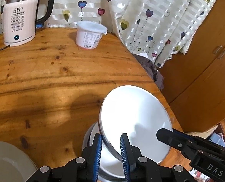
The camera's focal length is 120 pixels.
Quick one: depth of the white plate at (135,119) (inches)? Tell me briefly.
7.1 inches from the camera.
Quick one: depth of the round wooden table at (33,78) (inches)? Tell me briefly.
10.1 inches from the camera.
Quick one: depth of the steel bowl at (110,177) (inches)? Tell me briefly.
5.9 inches from the camera.
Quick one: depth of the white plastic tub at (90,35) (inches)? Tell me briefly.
14.9 inches from the camera.
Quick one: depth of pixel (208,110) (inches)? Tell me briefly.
27.7 inches from the camera.
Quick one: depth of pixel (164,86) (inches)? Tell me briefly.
42.3 inches from the camera.
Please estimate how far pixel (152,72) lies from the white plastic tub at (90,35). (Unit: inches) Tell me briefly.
My estimate is 22.7 inches.
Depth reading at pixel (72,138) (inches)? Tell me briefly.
8.1 inches or so.
